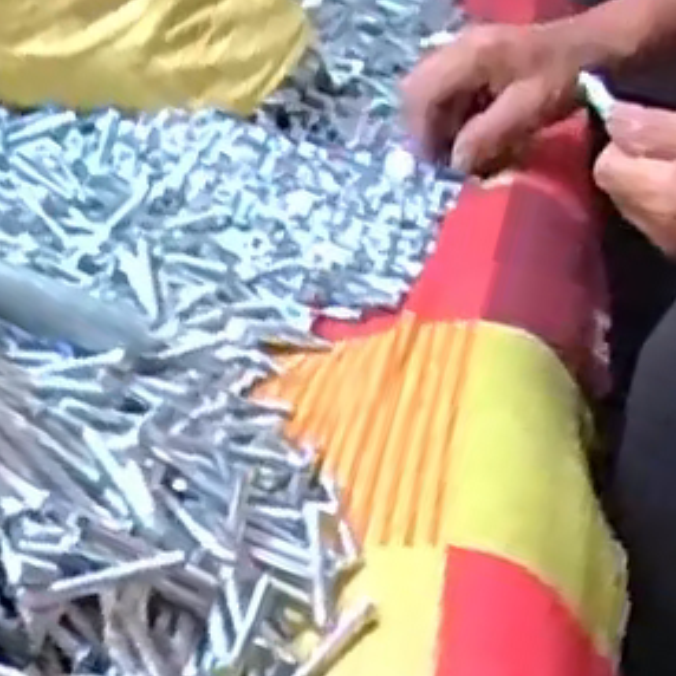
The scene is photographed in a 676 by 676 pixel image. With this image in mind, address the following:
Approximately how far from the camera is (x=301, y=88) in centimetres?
95.8

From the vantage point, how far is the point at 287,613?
1.689 ft

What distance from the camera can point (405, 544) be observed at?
0.56m

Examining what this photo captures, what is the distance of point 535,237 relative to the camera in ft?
2.73

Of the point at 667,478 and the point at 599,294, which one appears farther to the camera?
the point at 599,294

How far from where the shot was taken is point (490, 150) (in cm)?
89.4

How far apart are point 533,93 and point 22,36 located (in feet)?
1.09

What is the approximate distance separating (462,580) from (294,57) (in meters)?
0.53

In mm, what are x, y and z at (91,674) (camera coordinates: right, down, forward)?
(-82, 110, 454)

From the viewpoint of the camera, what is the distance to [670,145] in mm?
709

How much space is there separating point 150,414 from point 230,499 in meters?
0.05

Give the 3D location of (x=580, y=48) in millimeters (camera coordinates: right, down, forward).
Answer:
(164, -196, 913)

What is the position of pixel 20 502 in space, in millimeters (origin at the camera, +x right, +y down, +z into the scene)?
(-109, 56, 464)

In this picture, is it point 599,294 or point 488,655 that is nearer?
point 488,655

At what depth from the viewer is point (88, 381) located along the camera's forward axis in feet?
1.80

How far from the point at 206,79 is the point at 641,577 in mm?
428

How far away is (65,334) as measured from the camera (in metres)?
0.59

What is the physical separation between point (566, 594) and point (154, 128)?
1.263 feet

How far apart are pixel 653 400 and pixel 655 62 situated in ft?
1.29

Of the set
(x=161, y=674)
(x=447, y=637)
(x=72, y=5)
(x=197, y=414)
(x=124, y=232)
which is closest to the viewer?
(x=161, y=674)

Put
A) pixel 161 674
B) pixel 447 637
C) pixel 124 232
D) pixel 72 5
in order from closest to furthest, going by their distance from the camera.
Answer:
pixel 161 674 → pixel 447 637 → pixel 124 232 → pixel 72 5

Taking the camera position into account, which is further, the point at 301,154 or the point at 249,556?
the point at 301,154

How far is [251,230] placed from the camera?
0.78 m
